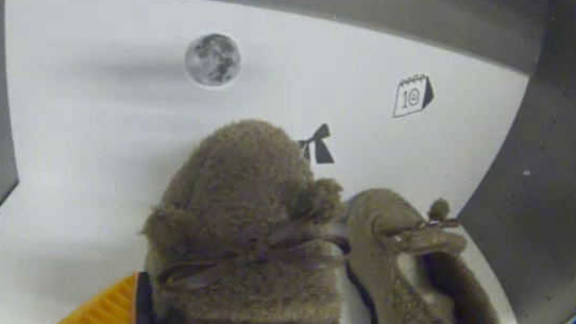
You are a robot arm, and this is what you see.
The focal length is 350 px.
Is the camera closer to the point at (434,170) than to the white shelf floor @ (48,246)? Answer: No
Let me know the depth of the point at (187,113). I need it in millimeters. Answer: 217 millimeters
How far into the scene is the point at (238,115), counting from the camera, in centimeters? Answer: 22.8 centimeters
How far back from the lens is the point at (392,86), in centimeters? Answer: 24.7 centimeters
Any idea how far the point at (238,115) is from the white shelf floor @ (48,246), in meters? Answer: 0.181 meters
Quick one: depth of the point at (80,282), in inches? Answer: 7.6 inches
